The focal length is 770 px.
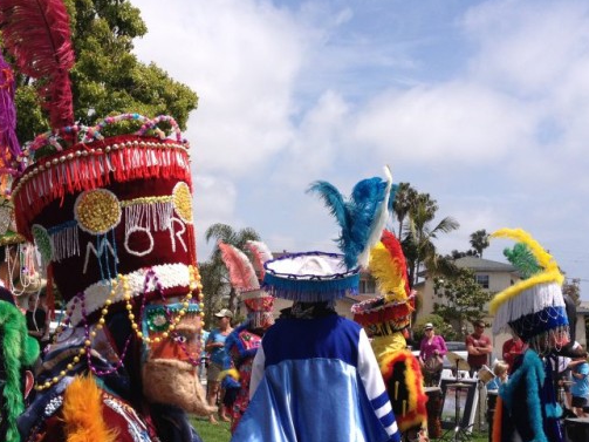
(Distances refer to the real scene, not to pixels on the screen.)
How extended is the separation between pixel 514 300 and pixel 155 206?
4.68 meters

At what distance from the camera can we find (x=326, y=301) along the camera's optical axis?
15.2 ft

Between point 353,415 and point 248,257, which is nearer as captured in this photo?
point 353,415

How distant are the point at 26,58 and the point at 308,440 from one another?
2627 millimetres

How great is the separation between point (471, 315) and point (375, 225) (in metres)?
38.5

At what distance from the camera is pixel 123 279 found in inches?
90.6

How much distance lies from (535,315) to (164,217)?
4.62 metres

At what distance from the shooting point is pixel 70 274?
235cm

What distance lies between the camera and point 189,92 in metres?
18.2

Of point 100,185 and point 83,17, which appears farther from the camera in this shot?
point 83,17

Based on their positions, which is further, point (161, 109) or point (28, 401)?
point (161, 109)

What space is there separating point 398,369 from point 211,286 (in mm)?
27641

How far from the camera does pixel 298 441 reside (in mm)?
4303

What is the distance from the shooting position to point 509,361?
22.4ft

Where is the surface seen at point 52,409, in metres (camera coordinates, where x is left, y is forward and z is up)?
(0.67, 2.08, -0.52)

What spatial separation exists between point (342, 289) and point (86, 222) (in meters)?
2.48

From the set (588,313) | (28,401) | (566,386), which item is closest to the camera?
(28,401)

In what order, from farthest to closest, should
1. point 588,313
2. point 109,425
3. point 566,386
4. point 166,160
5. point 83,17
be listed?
point 588,313 > point 83,17 > point 566,386 > point 166,160 > point 109,425

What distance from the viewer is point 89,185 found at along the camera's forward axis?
7.70 feet

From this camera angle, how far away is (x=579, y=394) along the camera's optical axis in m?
13.8

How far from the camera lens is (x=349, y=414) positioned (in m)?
4.32

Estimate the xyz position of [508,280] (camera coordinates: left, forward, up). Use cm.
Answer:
(-1702, 6184, -478)

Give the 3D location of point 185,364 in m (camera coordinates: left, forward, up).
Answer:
(0.33, 2.31, -0.43)
